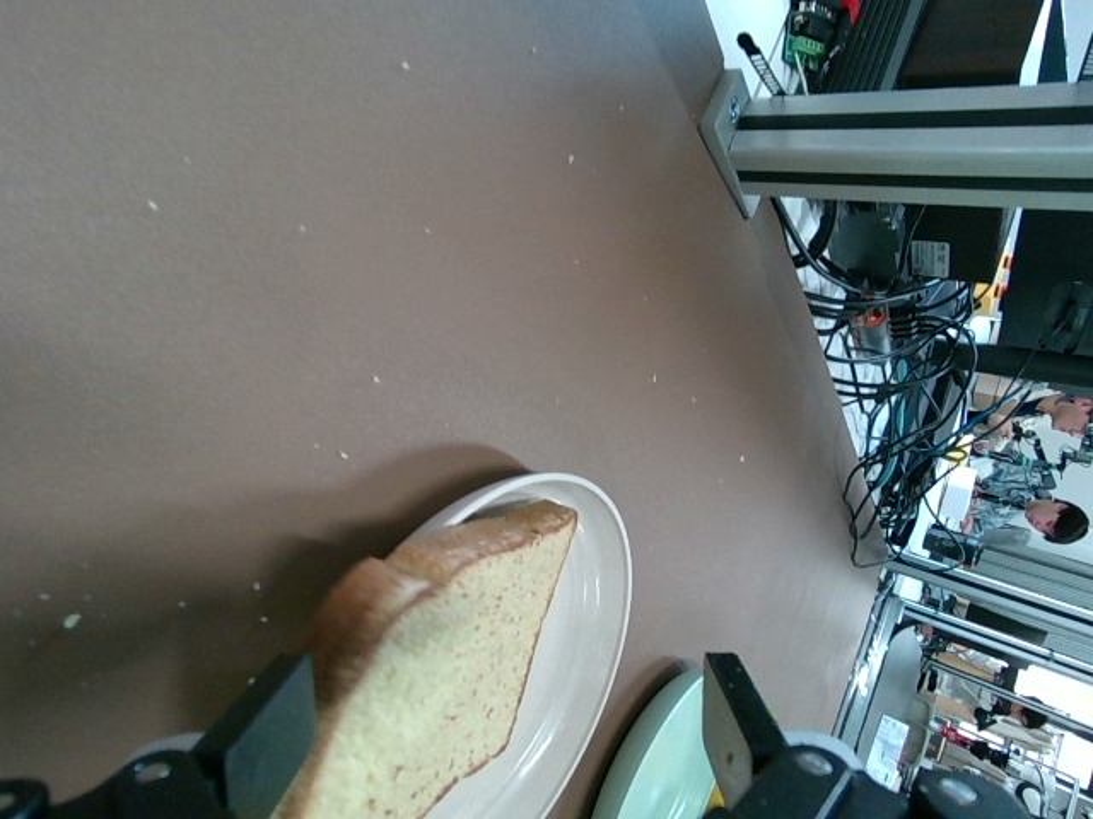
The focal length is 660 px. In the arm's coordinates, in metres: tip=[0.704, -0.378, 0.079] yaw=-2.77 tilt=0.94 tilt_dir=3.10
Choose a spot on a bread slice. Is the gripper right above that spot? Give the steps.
Bread slice: at (422, 638)
Going straight down, the gripper lands at: (423, 614)
Gap right in the image ≈ 0.000 m
Gap up in the image ≈ -0.010 m
Image right, in the arm's axes = (cos(yaw), sin(yaw)) = (cos(-2.77), sin(-2.77)) = (-0.932, -0.363)
Image up, in the arm's axes = (-sin(yaw), cos(yaw)) = (0.363, -0.932)
Move = gap right * image right + gap up * image up = 0.000 * (-0.932, -0.363) + (-0.010) * (0.363, -0.932) = (-0.004, 0.009) m
Goal = tip + move = (0.704, -0.378) + (-0.004, 0.009) = (0.700, -0.369) m
Distance to move = sqrt((-0.004)^2 + 0.009^2) = 0.010 m
Lined up (within 0.02 m)? 0.010 < 0.02, so yes
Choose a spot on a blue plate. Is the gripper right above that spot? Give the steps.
Blue plate: at (658, 777)
Going straight down, the gripper lands at: (423, 614)
Gap right in the image ≈ 0.236 m
Gap up in the image ≈ -0.345 m
Image right, in the arm's axes = (cos(yaw), sin(yaw)) = (cos(-2.77), sin(-2.77)) = (-0.932, -0.363)
Image up, in the arm's axes = (-sin(yaw), cos(yaw)) = (0.363, -0.932)
Move = gap right * image right + gap up * image up = 0.236 * (-0.932, -0.363) + (-0.345) * (0.363, -0.932) = (-0.345, 0.236) m
Goal = tip + move = (0.704, -0.378) + (-0.345, 0.236) = (0.359, -0.142) m
Distance to move = sqrt((-0.345)^2 + 0.236^2) = 0.418 m
Lined up (within 0.02 m)? 0.418 >= 0.02, so no
